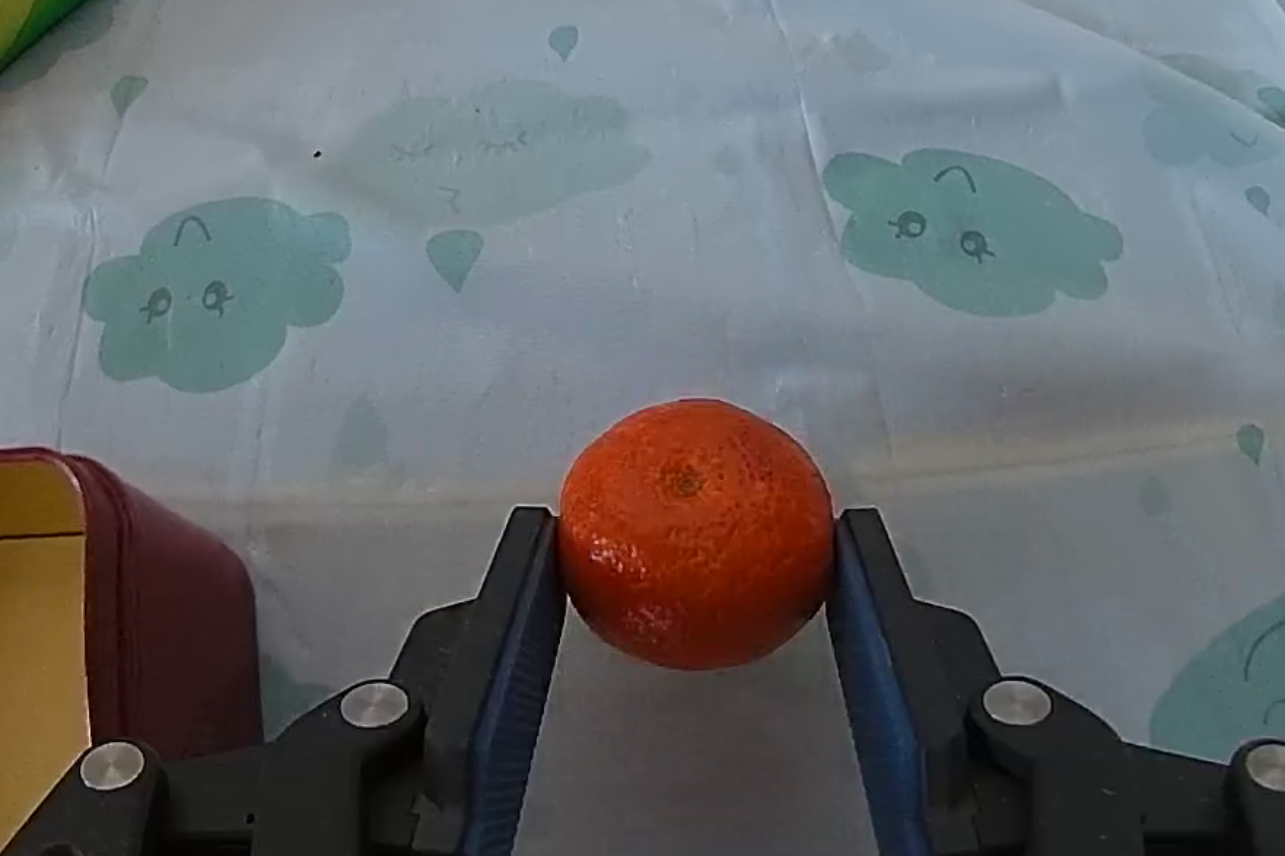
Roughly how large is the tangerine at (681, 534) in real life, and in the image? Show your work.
True size: about 3.5 cm
Edge pixels: (557, 534), (832, 534)
Size in the image = 832 - 557 = 275 px
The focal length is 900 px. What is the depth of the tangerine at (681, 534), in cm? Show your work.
Distance = focal length * true size / size in the image = 900 * 3.5 / 275 = 11.5 cm
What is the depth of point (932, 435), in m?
0.163
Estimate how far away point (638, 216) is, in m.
0.184
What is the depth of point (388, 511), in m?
0.153
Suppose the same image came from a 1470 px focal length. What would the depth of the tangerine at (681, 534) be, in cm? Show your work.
Distance = focal length * true size / size in the image = 1470 * 3.5 / 275 = 18.7 cm
